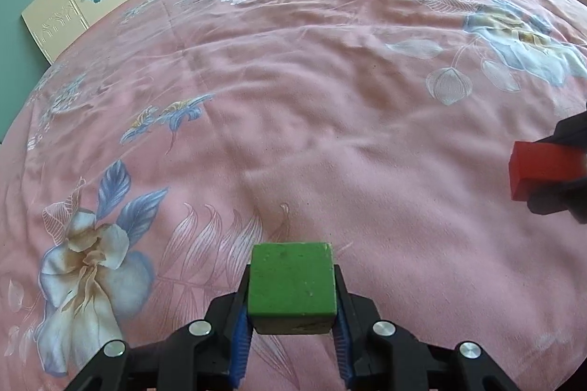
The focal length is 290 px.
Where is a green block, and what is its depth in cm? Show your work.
Location: (293, 286)
Endpoints: (248, 288), (334, 288)
Span in the image = 334 − 248 = 86 px
Real span ≈ 2.9 cm
Distance from the camera = focal length × real span / span in the image = 290 × 2.9 / 86 = 9.8 cm
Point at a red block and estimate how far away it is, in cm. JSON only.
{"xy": [536, 165], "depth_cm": 8.8}
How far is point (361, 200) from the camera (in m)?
0.194
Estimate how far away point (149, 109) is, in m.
0.328
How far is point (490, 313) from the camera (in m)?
0.130
